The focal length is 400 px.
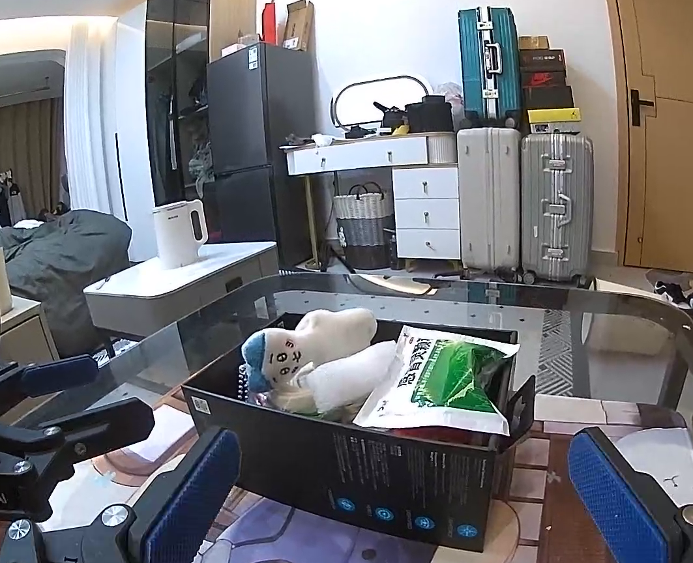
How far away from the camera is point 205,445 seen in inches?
3.59

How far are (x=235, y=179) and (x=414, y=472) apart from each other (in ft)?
8.172

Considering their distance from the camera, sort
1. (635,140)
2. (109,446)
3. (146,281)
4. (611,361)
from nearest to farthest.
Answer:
(109,446) → (611,361) → (146,281) → (635,140)

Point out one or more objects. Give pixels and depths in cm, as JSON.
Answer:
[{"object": "black cardboard box", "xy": [387, 474], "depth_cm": 16.2}]

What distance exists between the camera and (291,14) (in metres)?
2.345

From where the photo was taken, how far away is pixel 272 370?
0.218 metres

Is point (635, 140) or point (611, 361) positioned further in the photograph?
point (635, 140)

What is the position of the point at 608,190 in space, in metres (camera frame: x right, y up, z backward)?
(1.417, 0.543, -1.834)

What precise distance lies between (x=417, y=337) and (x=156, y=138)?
10.485 feet

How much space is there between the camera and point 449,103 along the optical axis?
6.004 feet

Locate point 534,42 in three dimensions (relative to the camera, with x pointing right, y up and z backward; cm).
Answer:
(88.9, 125.3, -160.7)

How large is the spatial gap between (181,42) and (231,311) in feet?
9.262

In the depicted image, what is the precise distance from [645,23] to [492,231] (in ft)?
5.214

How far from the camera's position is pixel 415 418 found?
159 millimetres

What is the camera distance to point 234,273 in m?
1.274

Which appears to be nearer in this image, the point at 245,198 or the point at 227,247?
the point at 227,247

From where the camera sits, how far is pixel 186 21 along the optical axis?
92.80 inches

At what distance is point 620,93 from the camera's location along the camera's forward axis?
1633mm
